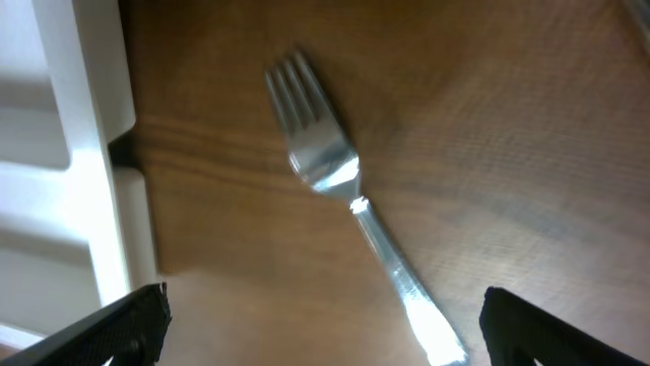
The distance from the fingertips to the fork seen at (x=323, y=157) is 74 mm.
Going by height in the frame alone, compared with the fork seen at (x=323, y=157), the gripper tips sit lower.
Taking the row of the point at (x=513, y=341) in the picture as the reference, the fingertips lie above it.
